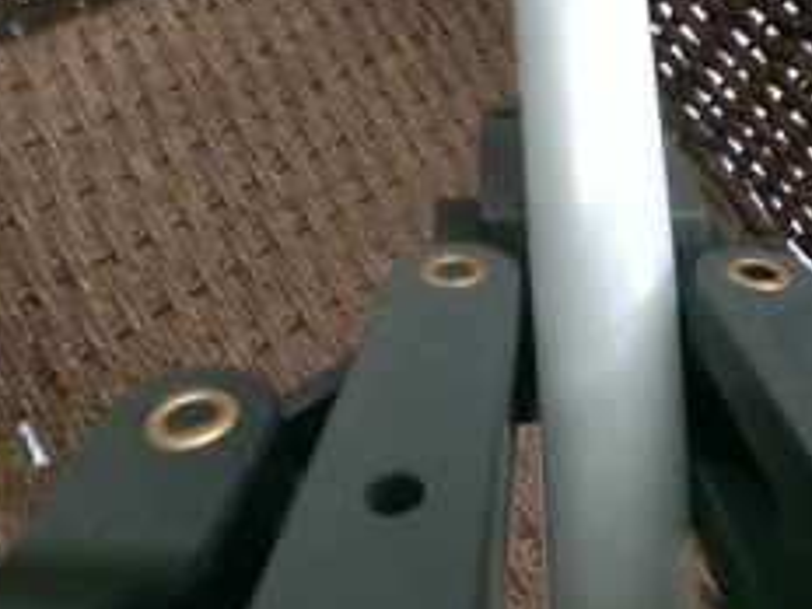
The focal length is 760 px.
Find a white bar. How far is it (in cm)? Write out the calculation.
Location: (593, 124)
Edge pixels: (530, 233), (666, 225)
Span in pixels = sqrt((666 - 530)^2 + (233 - 225)^2) = 136 px
Physical span ≈ 1.5 cm
Depth = focal length * physical span / span in pixels = 760 * 1.5 / 136 = 8.4 cm
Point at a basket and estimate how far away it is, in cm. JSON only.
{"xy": [145, 29], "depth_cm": 27.8}
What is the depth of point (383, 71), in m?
0.292
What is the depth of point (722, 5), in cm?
25.9
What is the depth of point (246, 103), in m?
0.273
